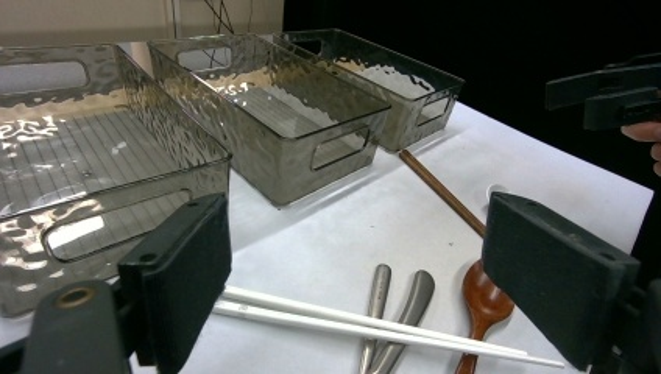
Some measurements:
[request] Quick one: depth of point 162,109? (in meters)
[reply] 0.324
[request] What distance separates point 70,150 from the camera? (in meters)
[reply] 0.331
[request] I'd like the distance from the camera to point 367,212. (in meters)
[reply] 0.340
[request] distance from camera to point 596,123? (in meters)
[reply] 0.245
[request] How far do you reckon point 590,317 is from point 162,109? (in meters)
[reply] 0.349
